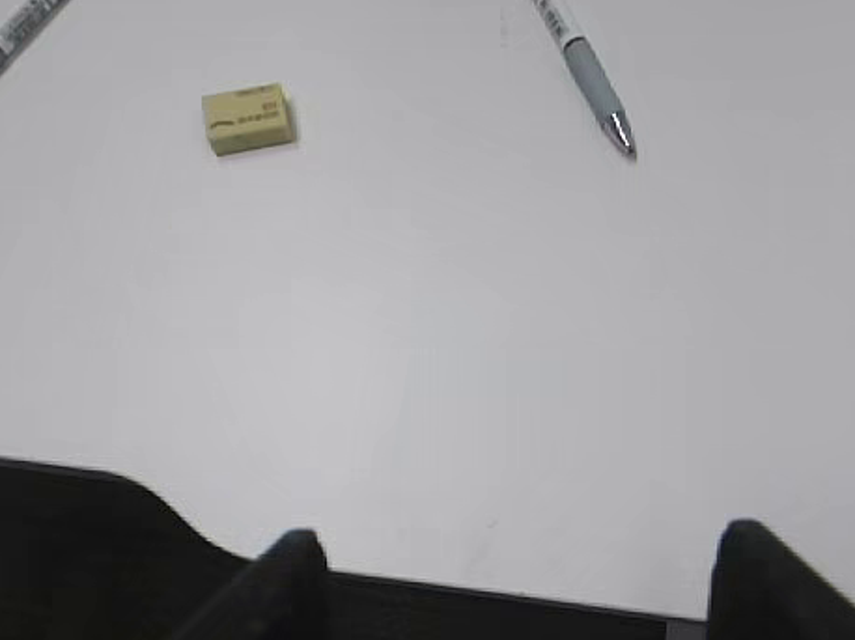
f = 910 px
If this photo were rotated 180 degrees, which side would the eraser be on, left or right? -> Right.
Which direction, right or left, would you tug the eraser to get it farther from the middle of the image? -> Left.
